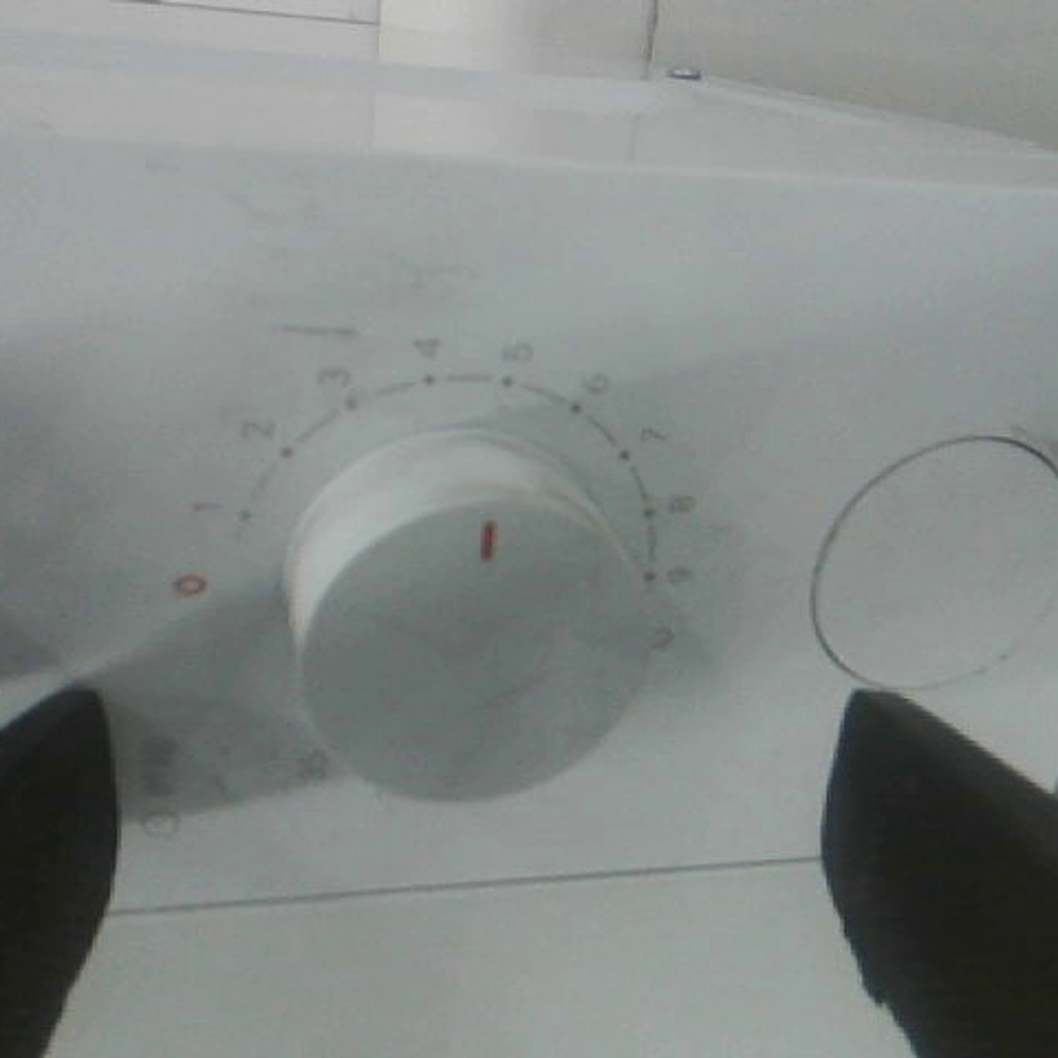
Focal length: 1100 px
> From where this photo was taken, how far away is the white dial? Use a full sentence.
The distance between the lens and the white dial is 10.8 cm.
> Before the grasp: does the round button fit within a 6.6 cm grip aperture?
yes
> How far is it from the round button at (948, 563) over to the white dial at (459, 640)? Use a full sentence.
The white dial lies at a distance from the round button of about 6.7 cm.
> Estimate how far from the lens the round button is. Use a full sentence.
The depth of the round button is 13.7 cm.
